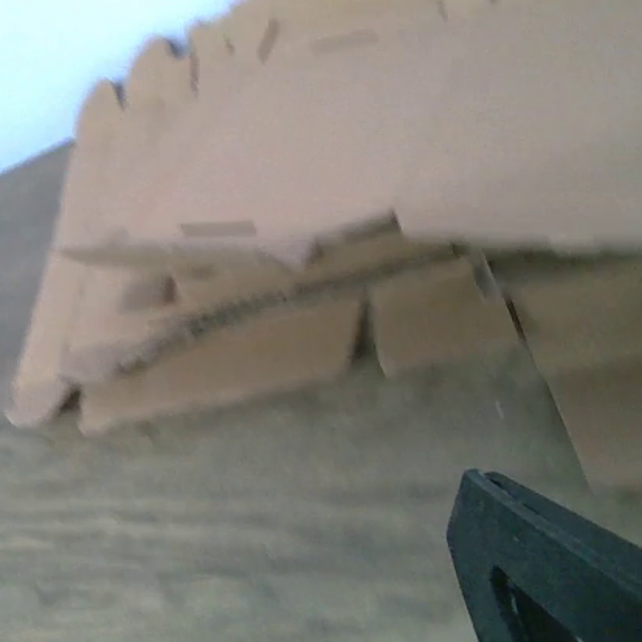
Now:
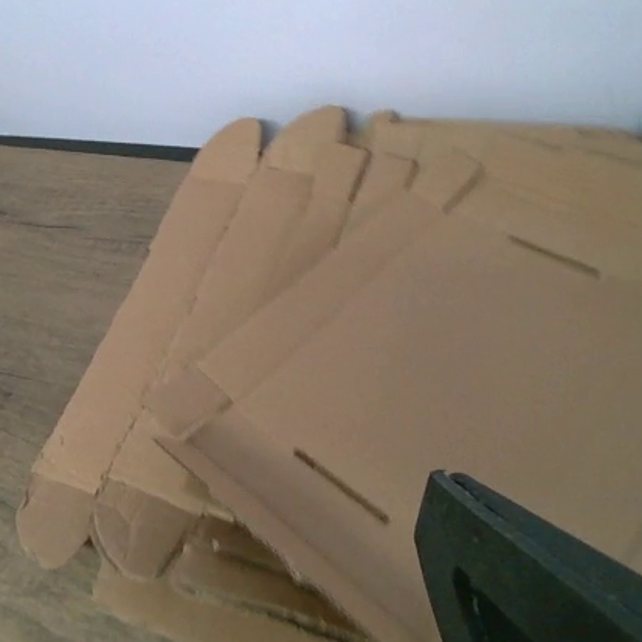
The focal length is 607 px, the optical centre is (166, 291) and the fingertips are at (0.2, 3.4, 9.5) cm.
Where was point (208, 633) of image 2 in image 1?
[171, 387]
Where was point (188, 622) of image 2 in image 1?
[155, 390]
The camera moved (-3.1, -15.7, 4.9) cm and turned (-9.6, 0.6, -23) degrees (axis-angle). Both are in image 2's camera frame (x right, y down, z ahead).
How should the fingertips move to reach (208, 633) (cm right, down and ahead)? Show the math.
Same point in image 1: (171, 387)
Lens distortion: small
Without the rotation = (171, 387) rotated by (9.6, -0.6, 23) degrees = (147, 280)
Disparity in y = 280 - 633 = -353 px
Pixels from centre = 280 - 291 = -11 px
Depth = (focal length · move down - pixels from centre · move ahead) / disparity = (607 · (-15.7) - (-11) · 4.9) / (-353) = (-9529.9 - (-53.9)) / (-353) = -9476 / (-353) = 26.8 cm
Right of the camera = (x - centre x) · depth / focal length = (208 - 166) · 26.8 / 607 = 1.9 cm
Down from the camera = (y - centre y) · depth / focal length = (633 - 291) · 26.8 / 607 = 15.1 cm
From the fingertips = (right, down, depth) - fingertips = (1.9, 15.1, 26.8) - (0.2, 3.4, 9.5) = (1.7, 11.7, 17.3) cm
If I closed now, would that point be between the fingertips? no
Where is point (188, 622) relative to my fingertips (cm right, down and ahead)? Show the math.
Same point in image 1: (155, 390)
Lens distortion: small
Without the rotation = (155, 390) rotated by (9.6, -0.6, 23) degrees = (132, 277)
Disparity in y = 277 - 622 = -345 px
Pixels from centre = 277 - 291 = -14 px
Depth = (focal length · move down - pixels from centre · move ahead) / disparity = (607 · (-15.7) - (-14) · 4.9) / (-345) = (-9529.9 - (-68.6)) / (-345) = -9461.3 / (-345) = 27.4 cm
Right of the camera ≈ 1.0 cm
Down from the camera ≈ 15.1 cm
From the fingertips = (right, down, depth) - fingertips = (1.0, 15.1, 27.4) - (0.2, 3.4, 9.5) = (0.8, 11.7, 17.9) cm
If I closed now, would that point be between the fingertips? no
